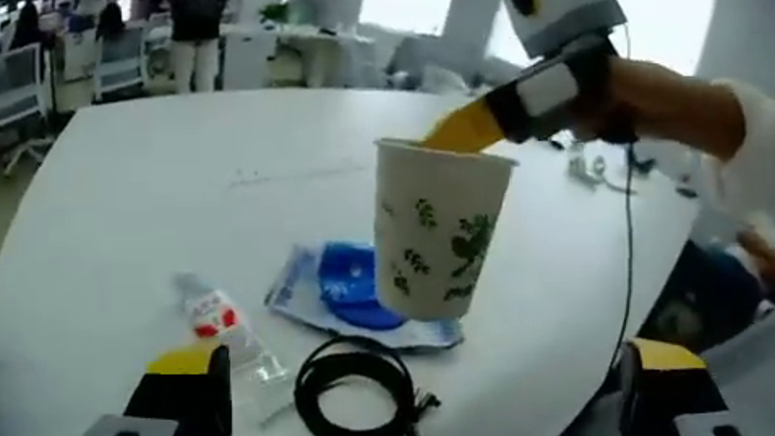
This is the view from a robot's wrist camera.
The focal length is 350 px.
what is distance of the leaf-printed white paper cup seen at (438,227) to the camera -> approximately 14.6 cm
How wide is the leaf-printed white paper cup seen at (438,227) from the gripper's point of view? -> approximately 5.4 cm
